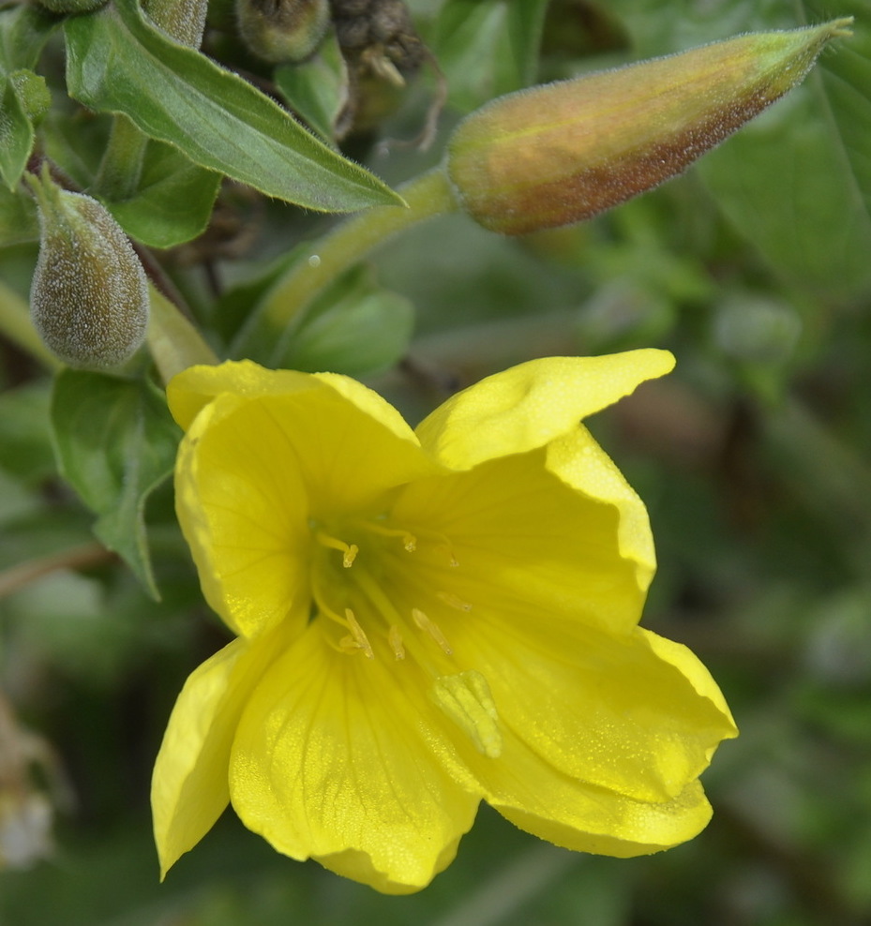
1. How far is the yellow flower from where the picture was taken?
Options: 0.239 metres | 0.390 metres | 0.636 metres | 0.146 metres
0.146 metres
2. What's the camera's distance to the elongated flower bud at column 619, row 128?
Options: 0.075 metres | 0.136 metres
0.136 metres
3. Would you say the point at column 564, row 110 sits under 0.06 metres away from the camera?
Options: Yes | No
No
4. The green leaf at column 113, row 455 is how far from the camera?
Options: 0.098 metres | 0.147 metres | 0.066 metres | 0.219 metres
0.147 metres
5. Between the yellow flower at column 424, row 626 and the elongated flower bud at column 619, row 128, how far is it?
Options: 0.024 metres | 0.069 metres | 0.014 metres | 0.041 metres
0.041 metres
6. Which is closer to the camera if you compare the point at column 625, row 332 and the point at column 365, row 769?
Options: the point at column 625, row 332 | the point at column 365, row 769
the point at column 365, row 769
7. Find the depth of the point at column 280, row 661.
Options: 0.143 metres | 0.290 metres
0.143 metres
8. What is the distance between the green leaf at column 113, row 455 and the point at column 564, row 110, measured point to point?
Options: 0.090 metres | 0.021 metres | 0.044 metres
0.044 metres
